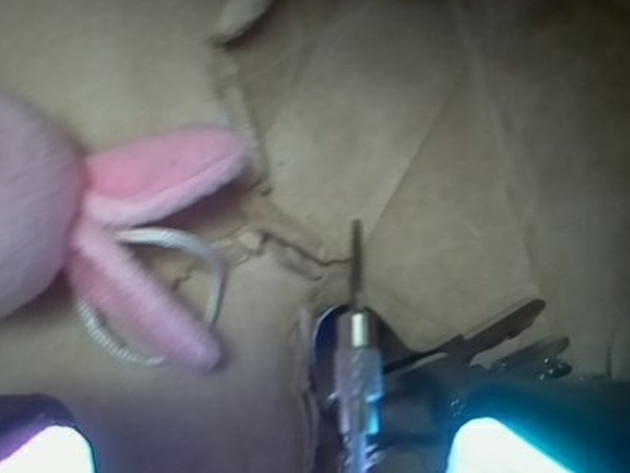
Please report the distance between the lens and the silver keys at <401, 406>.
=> 9.2 centimeters.
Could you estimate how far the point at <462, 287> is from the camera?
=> 10.3 centimeters.
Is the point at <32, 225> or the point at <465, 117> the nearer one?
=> The point at <32, 225>.
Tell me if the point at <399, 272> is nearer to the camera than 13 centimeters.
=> Yes.
